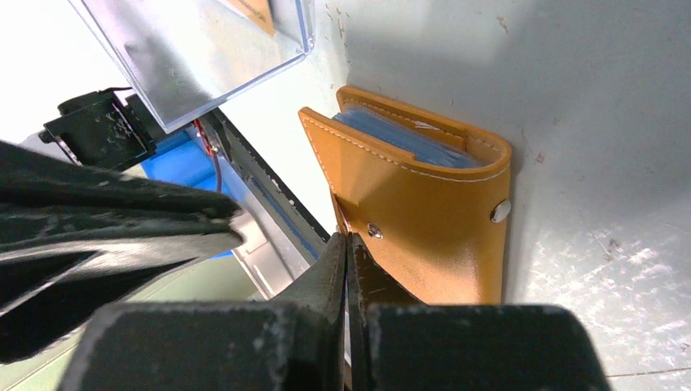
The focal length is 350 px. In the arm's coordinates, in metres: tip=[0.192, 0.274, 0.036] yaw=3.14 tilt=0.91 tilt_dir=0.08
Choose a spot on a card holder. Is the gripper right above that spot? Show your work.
Card holder: at (425, 209)
Where the gripper would land: (392, 206)
Error right in the image ≈ 0.028 m
Error up in the image ≈ 0.047 m
Image right, in the arm's axes = (cos(yaw), sin(yaw)) = (cos(3.14), sin(3.14)) = (-1.000, 0.002)
Image up, in the arm's axes = (-sin(yaw), cos(yaw)) = (-0.002, -1.000)
Move = error right × image right + error up × image up = 0.028 × (-1.000, 0.002) + 0.047 × (-0.002, -1.000) = (-0.028, -0.047) m
Target = tip + move = (0.192, 0.274) + (-0.028, -0.047) = (0.164, 0.227) m
Distance to move = √((-0.028)² + (-0.047)²) = 0.055 m
Lined up (within 0.02 m)? 0.055 ≥ 0.02, so no
